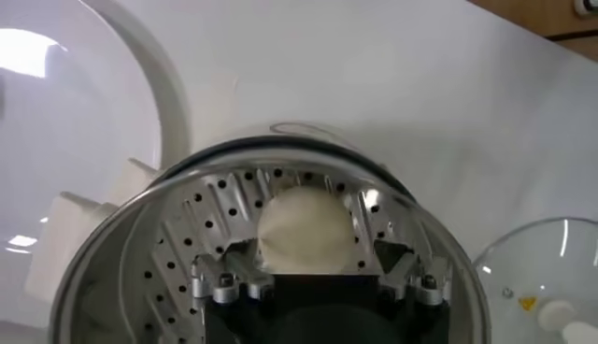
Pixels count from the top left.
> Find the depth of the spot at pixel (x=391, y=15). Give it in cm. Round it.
36 cm
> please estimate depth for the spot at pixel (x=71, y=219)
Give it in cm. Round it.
20 cm
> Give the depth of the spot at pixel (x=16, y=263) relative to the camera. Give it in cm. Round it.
41 cm
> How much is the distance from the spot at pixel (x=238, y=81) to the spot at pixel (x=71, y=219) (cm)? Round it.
23 cm
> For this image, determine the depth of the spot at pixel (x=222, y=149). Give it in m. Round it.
0.18 m
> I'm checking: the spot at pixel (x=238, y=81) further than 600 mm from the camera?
No
